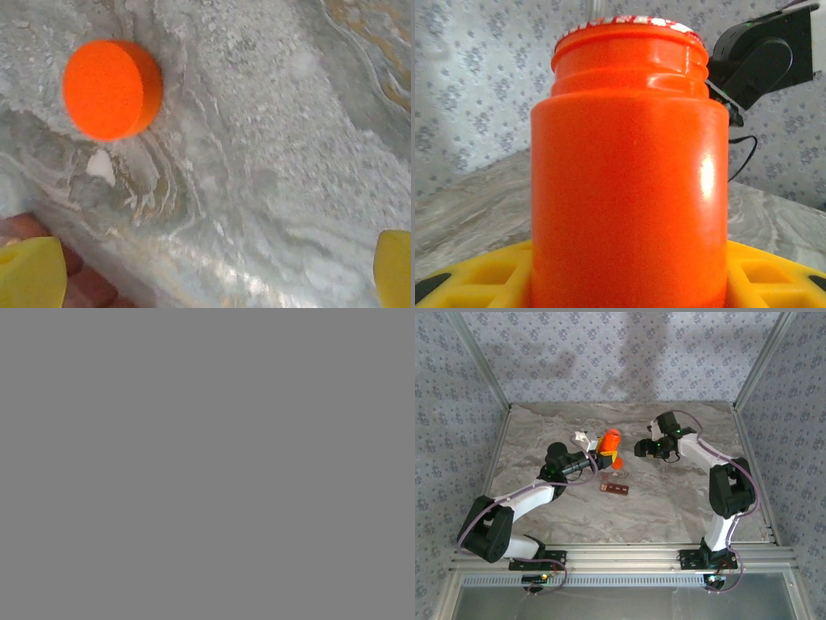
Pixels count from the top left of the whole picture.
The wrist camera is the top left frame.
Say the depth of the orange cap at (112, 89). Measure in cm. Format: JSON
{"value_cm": 20.2}
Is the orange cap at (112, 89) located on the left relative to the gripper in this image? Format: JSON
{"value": true}
